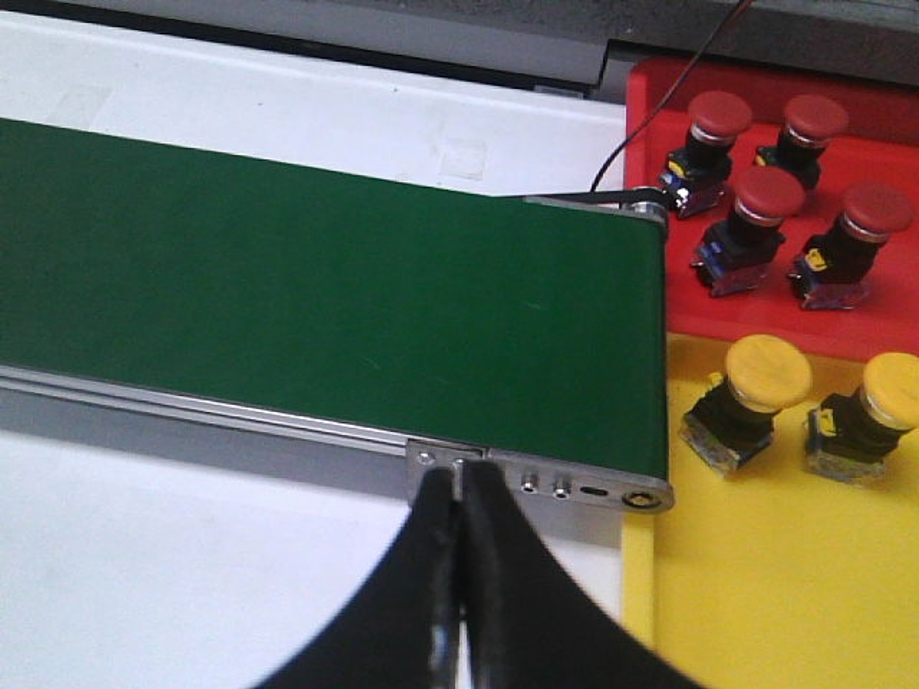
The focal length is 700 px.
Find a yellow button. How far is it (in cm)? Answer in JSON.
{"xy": [770, 376], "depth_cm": 31.4}
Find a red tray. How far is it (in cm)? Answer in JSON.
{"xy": [879, 150], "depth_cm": 52.5}
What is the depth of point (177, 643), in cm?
31.0
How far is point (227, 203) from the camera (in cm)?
37.0
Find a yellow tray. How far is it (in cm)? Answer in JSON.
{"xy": [777, 577], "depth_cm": 33.5}
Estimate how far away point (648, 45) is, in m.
0.507
